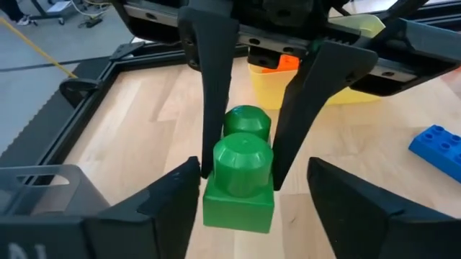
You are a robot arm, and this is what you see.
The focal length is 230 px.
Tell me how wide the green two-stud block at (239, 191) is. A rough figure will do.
1 in
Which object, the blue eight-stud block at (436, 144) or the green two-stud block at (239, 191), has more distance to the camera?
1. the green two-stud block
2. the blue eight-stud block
2.
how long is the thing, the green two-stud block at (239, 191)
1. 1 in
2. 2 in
2.
